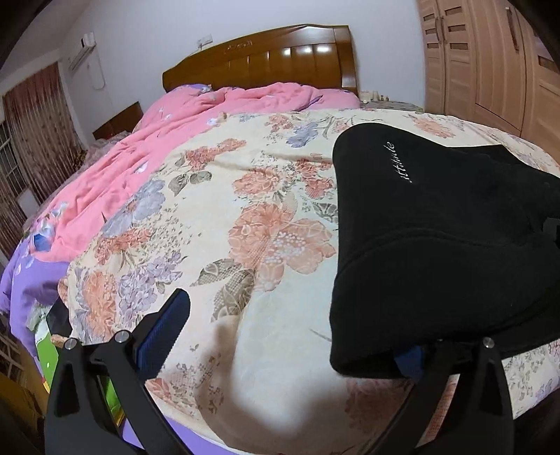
1. is the pink blanket at column 168, row 140 further away than 1 metre from cam
Return a boolean.
False
2. Based on this photo, what's the distance between point column 367, row 173 and the pink blanket at column 168, row 140? Round it.
The distance is about 0.82 metres.
3. I want to know how far point column 156, row 180 is from the wooden headboard at column 266, row 60. Round it.
Estimated: 1.56 metres.
